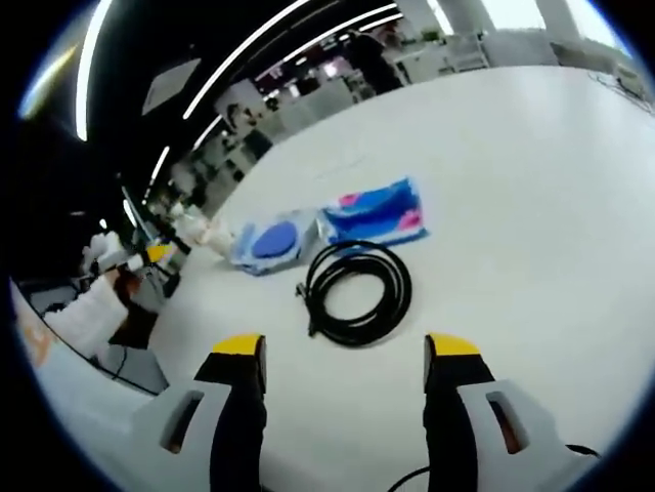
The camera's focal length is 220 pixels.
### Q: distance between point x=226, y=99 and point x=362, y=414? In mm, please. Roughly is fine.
Straight line: 4804 mm.

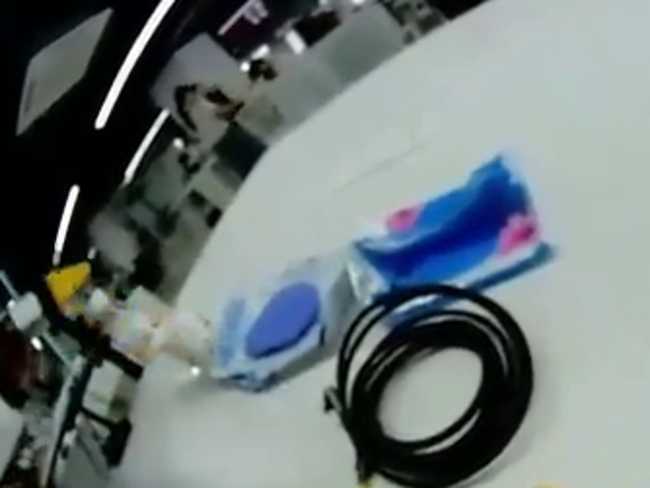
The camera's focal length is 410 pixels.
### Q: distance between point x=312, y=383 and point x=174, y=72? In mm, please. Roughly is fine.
Straight line: 4571 mm.

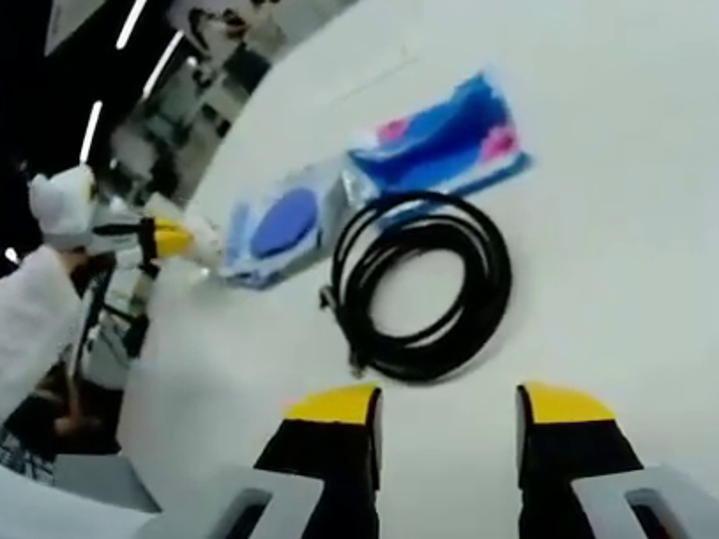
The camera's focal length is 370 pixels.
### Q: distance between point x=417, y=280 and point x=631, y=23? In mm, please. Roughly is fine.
Straight line: 255 mm.

